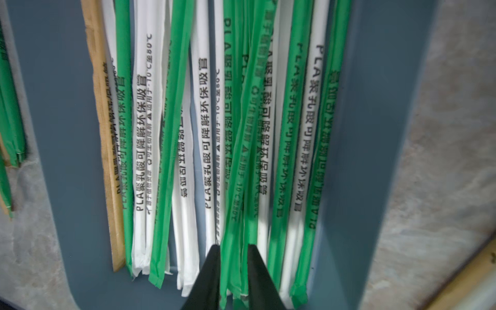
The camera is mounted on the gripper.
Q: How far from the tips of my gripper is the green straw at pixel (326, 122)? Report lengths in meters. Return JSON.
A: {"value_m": 0.083}
